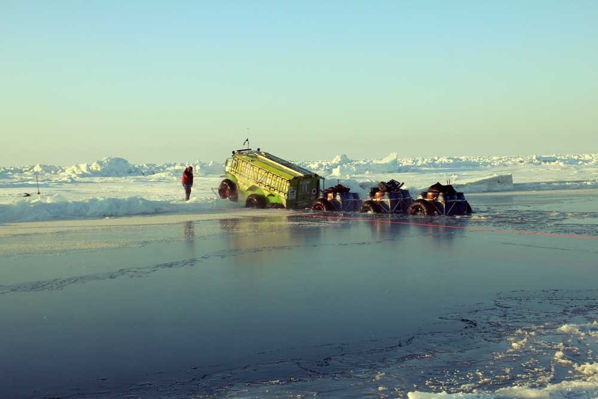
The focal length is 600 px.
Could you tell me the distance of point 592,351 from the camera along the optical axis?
222 inches

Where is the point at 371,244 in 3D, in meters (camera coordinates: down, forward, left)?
(1.08, 14.27, -1.74)

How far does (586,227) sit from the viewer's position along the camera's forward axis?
16.5m

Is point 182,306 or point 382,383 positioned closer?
point 382,383

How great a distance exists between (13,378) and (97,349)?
94 cm

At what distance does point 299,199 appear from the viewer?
2614cm

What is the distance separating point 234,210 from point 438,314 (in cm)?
2018

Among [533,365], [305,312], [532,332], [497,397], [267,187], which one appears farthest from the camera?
[267,187]

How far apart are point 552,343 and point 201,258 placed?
785 centimetres

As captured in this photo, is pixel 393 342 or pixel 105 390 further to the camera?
pixel 393 342

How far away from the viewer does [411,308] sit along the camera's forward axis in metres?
7.62

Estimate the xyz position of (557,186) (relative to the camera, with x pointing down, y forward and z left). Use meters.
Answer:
(-1.00, 45.38, -19.66)

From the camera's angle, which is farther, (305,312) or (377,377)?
(305,312)

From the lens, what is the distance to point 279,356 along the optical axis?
5727mm

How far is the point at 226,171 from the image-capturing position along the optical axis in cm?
2911

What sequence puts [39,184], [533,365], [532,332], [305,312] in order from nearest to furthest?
[533,365]
[532,332]
[305,312]
[39,184]

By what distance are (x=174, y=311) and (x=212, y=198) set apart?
22.4 meters

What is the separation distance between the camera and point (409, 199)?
2419 cm

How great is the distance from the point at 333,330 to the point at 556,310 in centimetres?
287

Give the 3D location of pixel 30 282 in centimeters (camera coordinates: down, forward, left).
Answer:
(139, 994, 448)

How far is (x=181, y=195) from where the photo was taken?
3594 centimetres

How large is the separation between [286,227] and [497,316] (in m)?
11.9

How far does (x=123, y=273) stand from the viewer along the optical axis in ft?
34.9
